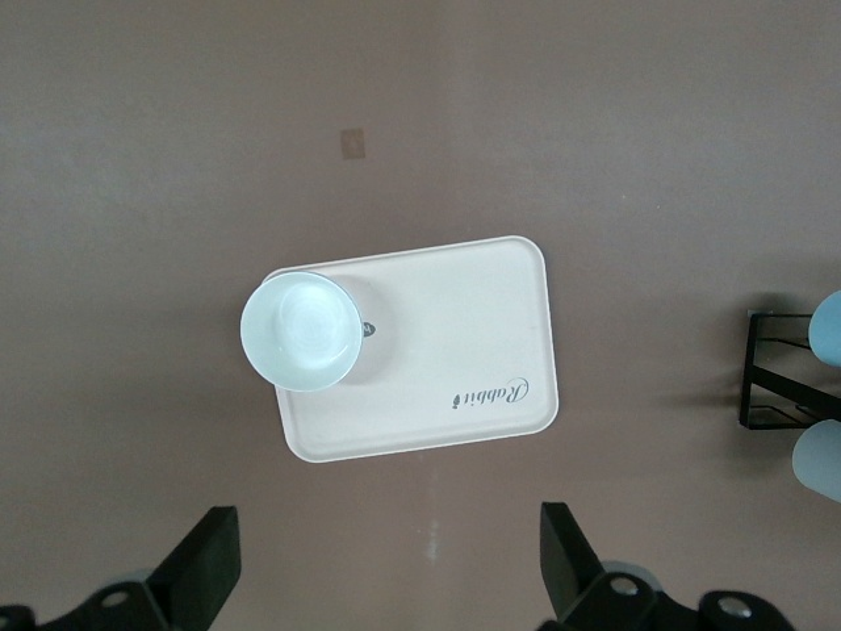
Query: you're the gripper. is the tray at (447,356) less than 200 millimeters from your fingertips? Return JSON.
Result: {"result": false}
